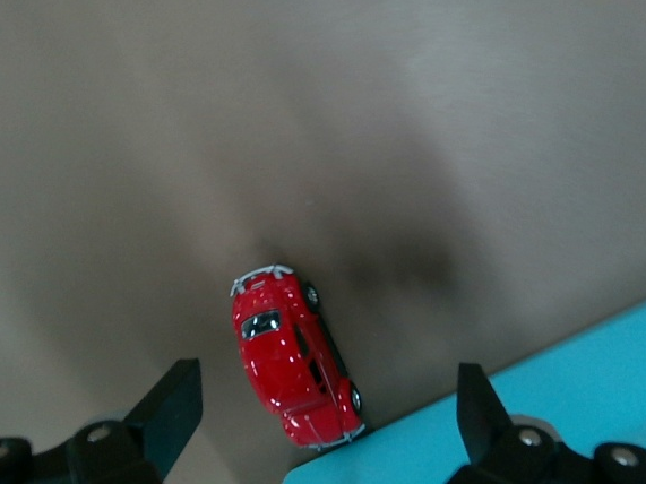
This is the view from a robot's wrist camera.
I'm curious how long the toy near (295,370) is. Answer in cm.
10.8
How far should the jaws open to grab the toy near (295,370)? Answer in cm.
5.1
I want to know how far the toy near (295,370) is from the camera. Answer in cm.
22.5
